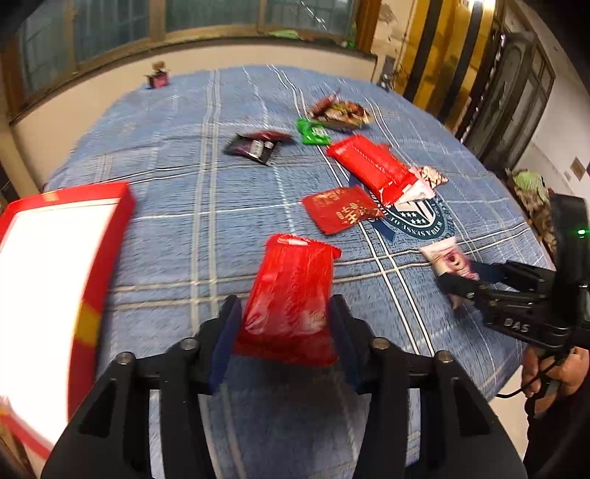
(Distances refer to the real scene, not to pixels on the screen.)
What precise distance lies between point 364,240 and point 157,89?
1.802ft

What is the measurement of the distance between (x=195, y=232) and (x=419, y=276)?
20.6 centimetres

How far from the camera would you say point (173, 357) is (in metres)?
0.07

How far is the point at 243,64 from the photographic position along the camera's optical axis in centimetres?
102.9

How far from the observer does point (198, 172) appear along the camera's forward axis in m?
0.23

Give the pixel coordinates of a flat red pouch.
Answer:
[339,208]

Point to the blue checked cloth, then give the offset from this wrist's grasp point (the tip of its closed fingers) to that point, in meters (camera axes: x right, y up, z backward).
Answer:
(221, 228), offset (-0.054, 0.045, -0.061)

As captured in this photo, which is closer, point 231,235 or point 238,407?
point 238,407

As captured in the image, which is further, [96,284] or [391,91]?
[391,91]

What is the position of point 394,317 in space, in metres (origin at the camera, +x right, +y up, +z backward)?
(0.087, -0.060, -0.157)

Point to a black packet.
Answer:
(256, 146)

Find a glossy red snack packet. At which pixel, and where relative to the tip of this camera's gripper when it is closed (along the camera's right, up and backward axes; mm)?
(291,291), offset (5, 5, 0)

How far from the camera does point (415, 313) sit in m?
0.16

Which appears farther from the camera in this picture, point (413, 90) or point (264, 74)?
point (413, 90)

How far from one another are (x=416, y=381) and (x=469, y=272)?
174 millimetres

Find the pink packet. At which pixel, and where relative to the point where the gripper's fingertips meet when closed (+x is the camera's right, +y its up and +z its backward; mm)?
(448,258), offset (159, 18, -47)

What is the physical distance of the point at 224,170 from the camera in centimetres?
23.9

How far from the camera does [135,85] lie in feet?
2.98

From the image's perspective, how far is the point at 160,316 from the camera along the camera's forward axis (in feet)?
0.46

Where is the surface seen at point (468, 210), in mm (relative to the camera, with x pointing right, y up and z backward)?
(287, 49, -265)

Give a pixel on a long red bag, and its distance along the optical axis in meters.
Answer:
(372,168), 0.248 meters

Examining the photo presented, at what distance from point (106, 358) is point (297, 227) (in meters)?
0.19

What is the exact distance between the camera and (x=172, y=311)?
142mm
